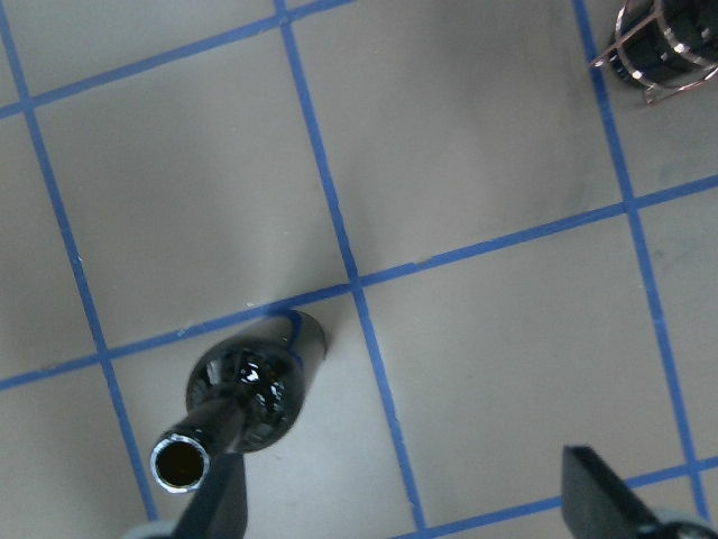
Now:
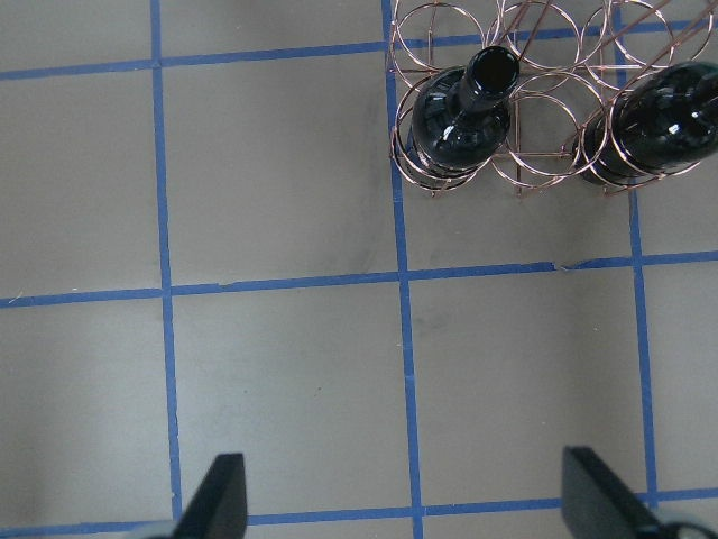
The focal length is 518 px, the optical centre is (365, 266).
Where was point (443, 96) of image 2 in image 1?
out of view
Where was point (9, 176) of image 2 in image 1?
[144, 192]
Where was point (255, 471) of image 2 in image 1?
[499, 460]
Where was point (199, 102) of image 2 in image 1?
[342, 53]
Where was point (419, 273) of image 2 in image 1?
[648, 198]
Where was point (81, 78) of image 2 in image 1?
[197, 56]
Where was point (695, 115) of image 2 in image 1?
out of view
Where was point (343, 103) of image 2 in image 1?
[517, 13]
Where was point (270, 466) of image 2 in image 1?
[516, 452]
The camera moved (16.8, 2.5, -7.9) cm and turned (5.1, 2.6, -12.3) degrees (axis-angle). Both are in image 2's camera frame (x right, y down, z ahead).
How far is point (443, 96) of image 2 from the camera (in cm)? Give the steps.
Match in image 1: out of view, so can't triangulate
Depth ≈ 35.5 cm
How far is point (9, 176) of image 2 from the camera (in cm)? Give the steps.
Match in image 1: (144, 192)
Lens distortion: small
Corrected for the turn = (144, 192) rotated by (-5.1, -2.6, 12.3) degrees = (135, 189)
Parallax in x = 135 - 9 = 126 px
Pixels from centre = 135 - 365 = -230 px
Depth = (focal length × move right - pixels from centre × move ahead) / parallax = (518 × 16.8 - (-230) × (-7.9)) / 126 = (8702.4 - 1817) / 126 = 6885.4 / 126 = 54.6 cm
